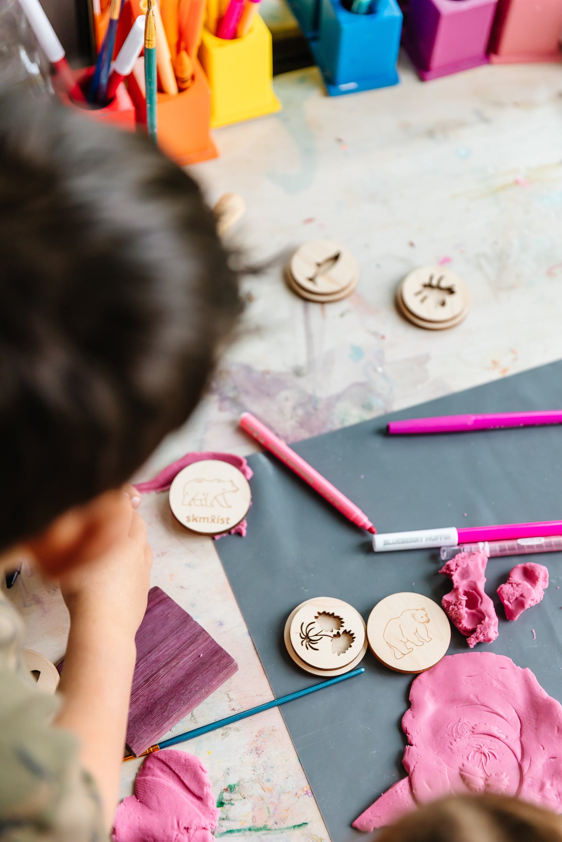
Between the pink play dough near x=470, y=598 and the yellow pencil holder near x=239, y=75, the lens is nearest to the pink play dough.
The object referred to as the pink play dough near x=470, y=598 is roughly 65 millimetres long.
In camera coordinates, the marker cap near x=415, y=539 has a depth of 835 millimetres.
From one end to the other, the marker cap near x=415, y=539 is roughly 63 millimetres.
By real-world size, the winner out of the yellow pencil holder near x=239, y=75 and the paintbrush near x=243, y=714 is the paintbrush.
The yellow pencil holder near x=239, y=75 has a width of 61 millimetres.
